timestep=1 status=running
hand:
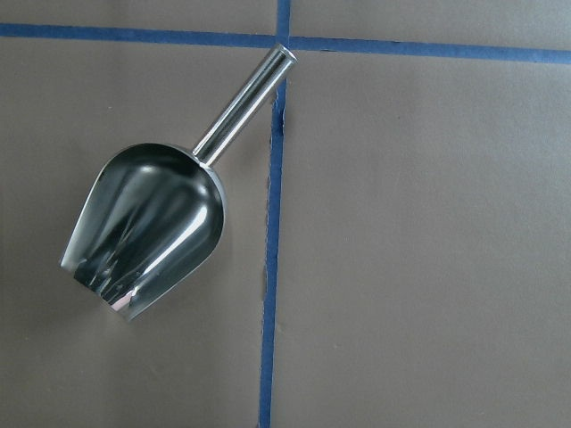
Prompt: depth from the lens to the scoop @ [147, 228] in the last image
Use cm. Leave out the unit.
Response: 30.6

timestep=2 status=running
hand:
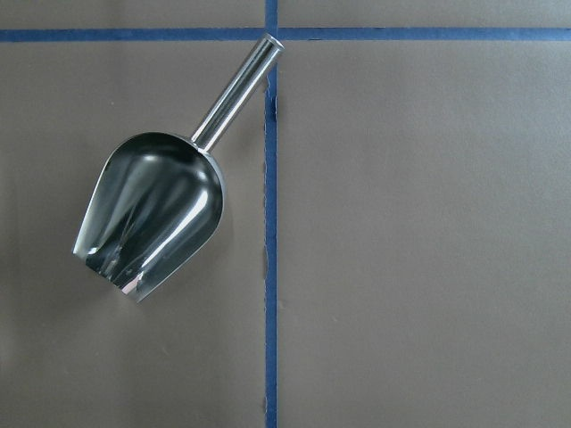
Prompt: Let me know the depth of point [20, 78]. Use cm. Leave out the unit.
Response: 34.5

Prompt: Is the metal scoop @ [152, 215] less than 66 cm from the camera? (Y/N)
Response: Y.

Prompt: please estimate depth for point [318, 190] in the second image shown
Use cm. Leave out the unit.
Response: 35.3

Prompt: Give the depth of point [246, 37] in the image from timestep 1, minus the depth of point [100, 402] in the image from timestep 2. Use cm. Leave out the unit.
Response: -4.9

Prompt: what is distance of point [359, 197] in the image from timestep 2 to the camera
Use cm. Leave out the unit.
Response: 35.3

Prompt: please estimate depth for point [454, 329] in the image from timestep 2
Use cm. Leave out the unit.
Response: 36.3

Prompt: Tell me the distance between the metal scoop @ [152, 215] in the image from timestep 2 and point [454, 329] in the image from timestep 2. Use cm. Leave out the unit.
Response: 27.6

